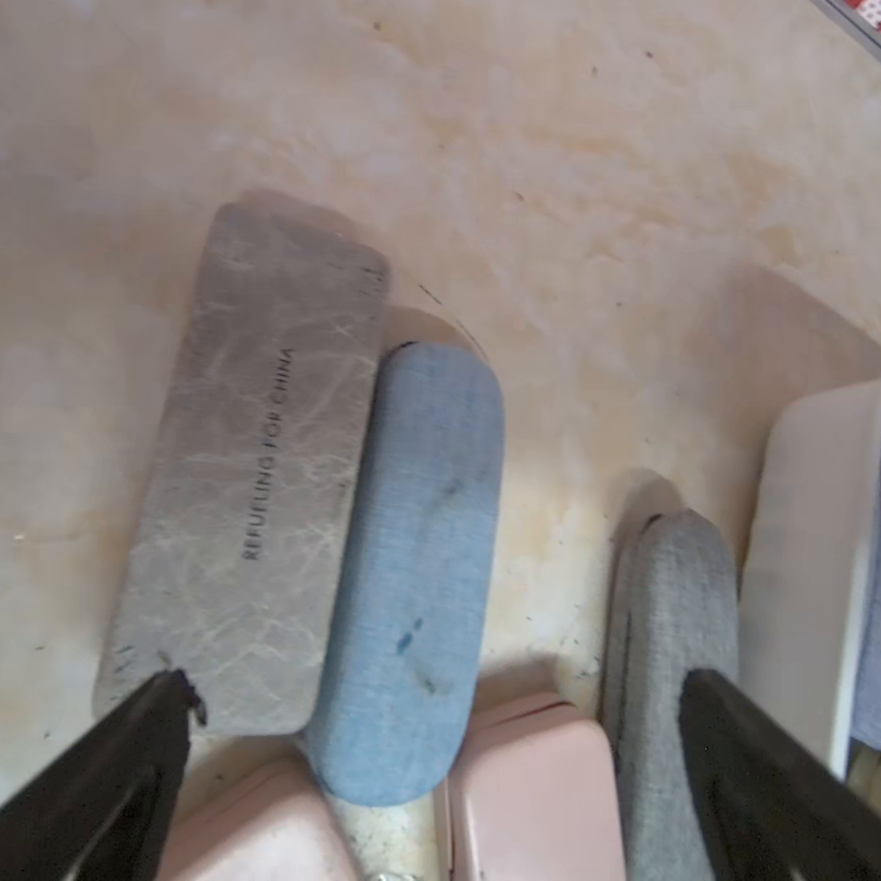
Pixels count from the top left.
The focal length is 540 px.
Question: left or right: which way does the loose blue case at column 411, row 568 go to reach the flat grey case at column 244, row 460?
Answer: left

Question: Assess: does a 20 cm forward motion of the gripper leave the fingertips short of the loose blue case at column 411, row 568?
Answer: no

